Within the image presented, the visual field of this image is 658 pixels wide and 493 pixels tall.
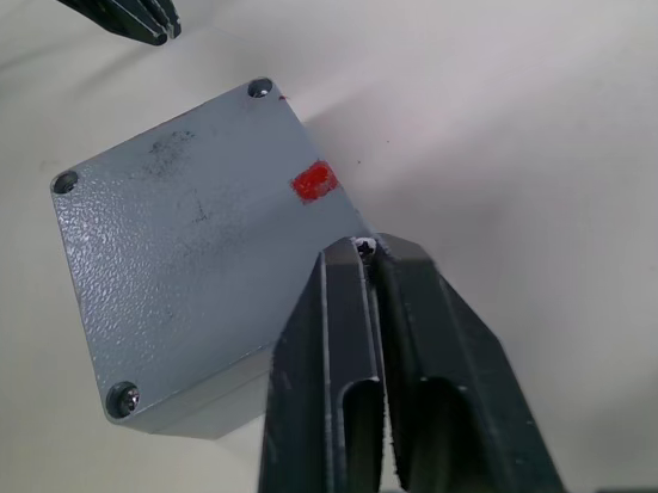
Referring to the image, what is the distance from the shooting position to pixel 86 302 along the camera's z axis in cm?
11.4

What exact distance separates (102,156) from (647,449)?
178 millimetres

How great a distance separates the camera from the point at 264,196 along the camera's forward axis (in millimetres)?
121

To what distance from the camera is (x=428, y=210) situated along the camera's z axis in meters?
0.177

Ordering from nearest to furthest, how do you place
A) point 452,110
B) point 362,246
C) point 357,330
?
point 357,330 → point 362,246 → point 452,110

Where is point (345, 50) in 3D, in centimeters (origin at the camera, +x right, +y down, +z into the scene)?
(0.8, -9.4, 22.0)

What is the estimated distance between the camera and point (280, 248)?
0.371 ft

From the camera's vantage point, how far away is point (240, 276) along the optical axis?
112mm

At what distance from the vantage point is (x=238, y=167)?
0.126m

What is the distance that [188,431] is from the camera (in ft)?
0.416

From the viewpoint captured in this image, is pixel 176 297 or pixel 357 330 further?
pixel 176 297

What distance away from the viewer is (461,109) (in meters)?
0.196

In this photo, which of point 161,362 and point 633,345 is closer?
point 161,362

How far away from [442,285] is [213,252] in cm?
6.3

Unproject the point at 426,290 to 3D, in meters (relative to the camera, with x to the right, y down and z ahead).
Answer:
(0.015, 0.007, 0.072)

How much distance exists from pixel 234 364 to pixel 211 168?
0.054 m

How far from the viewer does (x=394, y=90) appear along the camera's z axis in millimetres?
206

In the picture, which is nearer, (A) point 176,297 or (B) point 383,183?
(A) point 176,297

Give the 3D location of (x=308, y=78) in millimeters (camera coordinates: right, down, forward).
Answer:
(-9, -79, 215)

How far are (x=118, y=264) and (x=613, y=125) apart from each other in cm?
18.5

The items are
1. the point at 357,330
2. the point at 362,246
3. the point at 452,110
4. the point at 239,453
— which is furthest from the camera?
the point at 452,110

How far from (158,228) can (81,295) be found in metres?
0.025

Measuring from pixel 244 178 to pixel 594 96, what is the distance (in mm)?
154
